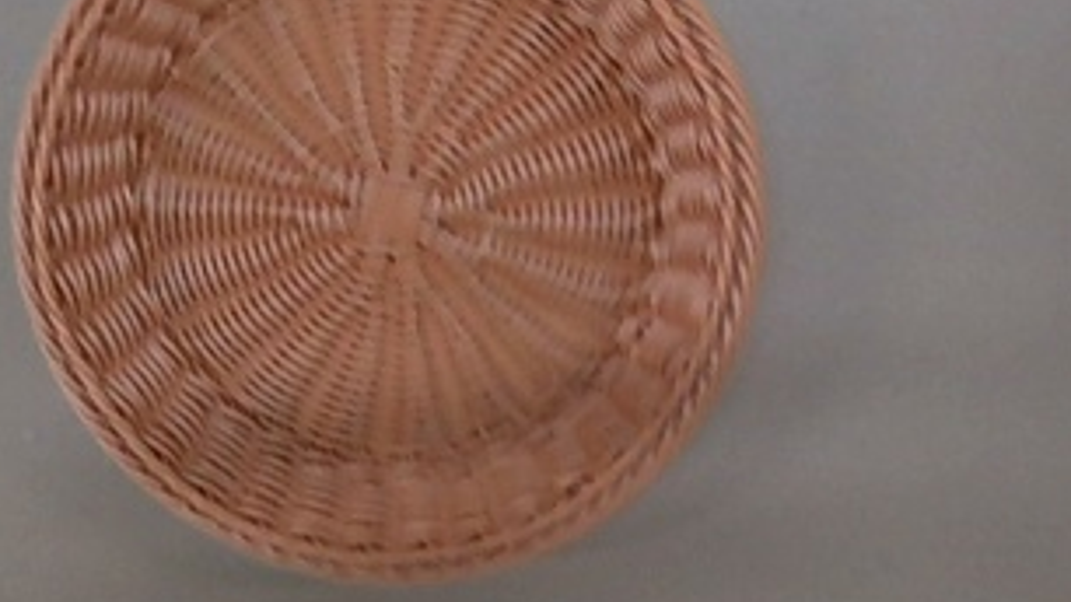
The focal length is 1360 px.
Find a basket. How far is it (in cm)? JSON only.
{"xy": [393, 159], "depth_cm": 56.8}
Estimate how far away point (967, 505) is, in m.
0.61
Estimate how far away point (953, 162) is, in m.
0.58
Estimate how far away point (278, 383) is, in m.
0.58
